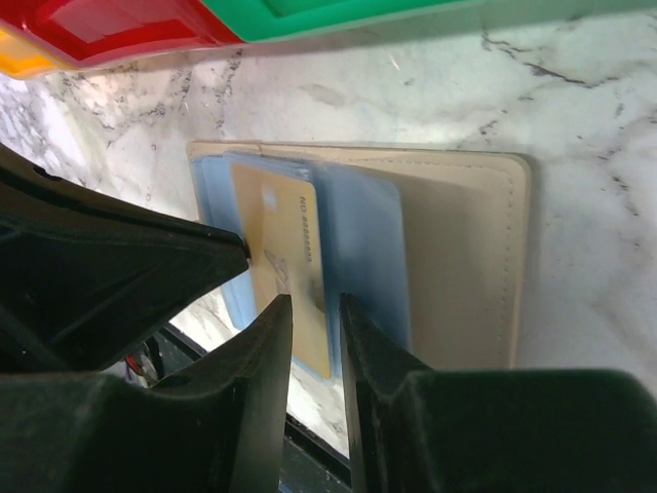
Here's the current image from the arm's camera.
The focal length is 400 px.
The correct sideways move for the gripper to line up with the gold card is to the left.
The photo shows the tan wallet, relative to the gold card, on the right.
